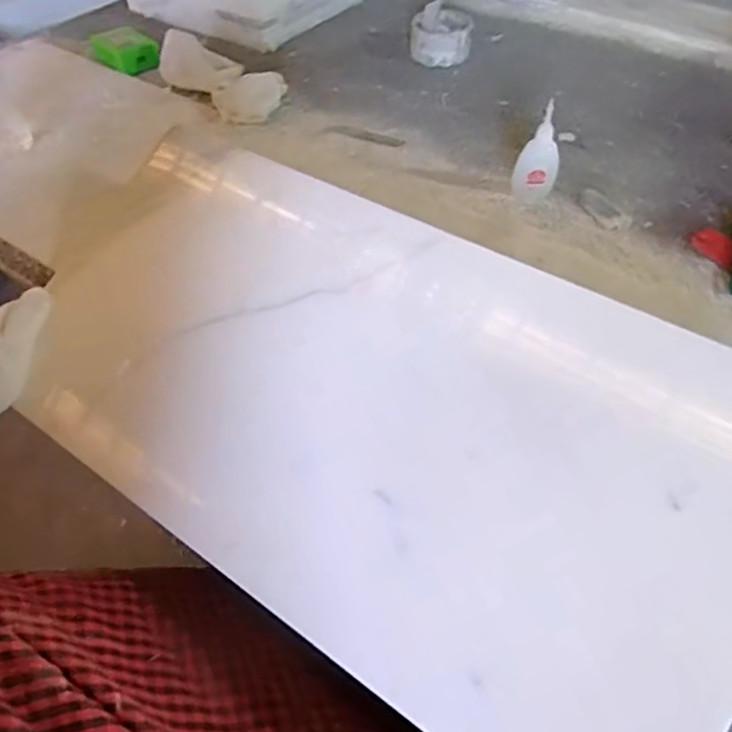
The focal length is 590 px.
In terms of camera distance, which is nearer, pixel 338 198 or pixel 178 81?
pixel 338 198

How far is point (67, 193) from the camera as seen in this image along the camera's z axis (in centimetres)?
62.5

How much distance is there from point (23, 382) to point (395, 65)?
640 millimetres

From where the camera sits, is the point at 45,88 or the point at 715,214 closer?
the point at 715,214

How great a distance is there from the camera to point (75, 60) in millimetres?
857

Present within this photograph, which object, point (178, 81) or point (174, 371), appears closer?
point (174, 371)

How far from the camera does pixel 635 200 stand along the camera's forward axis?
24.86 inches

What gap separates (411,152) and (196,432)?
0.419m

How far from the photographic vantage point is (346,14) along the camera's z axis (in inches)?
38.27

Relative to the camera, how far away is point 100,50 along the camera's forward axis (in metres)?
0.859

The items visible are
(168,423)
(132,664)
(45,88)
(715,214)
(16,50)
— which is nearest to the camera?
(132,664)

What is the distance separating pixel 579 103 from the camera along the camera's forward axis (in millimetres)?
754

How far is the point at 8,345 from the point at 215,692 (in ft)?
1.069

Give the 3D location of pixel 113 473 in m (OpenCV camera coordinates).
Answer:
(-0.203, 0.087, 0.473)

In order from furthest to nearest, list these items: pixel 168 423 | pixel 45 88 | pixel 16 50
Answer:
1. pixel 16 50
2. pixel 45 88
3. pixel 168 423

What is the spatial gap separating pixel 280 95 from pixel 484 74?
0.922ft

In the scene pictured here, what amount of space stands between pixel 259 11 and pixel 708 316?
30.06 inches

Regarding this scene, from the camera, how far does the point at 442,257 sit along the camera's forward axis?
0.456 meters

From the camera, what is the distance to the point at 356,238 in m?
0.484

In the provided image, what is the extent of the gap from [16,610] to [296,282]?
0.300 m

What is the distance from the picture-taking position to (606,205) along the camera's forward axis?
0.624 m

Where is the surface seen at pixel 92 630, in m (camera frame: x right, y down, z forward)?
(-0.189, 0.184, 0.405)

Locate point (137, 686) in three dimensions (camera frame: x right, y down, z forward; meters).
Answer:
(-0.152, 0.213, 0.387)
